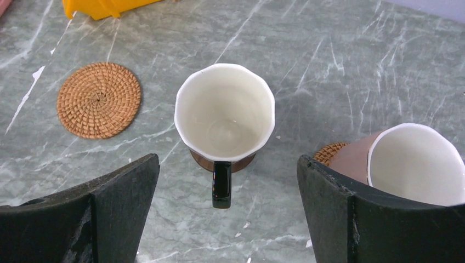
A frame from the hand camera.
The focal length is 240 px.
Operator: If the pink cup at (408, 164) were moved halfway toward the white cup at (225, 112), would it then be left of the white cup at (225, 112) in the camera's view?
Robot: no
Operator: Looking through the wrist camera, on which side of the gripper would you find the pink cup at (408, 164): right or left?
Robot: right
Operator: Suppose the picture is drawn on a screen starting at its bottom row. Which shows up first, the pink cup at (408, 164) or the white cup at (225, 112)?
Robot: the pink cup
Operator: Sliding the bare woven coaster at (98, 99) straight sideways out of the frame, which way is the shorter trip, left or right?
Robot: left
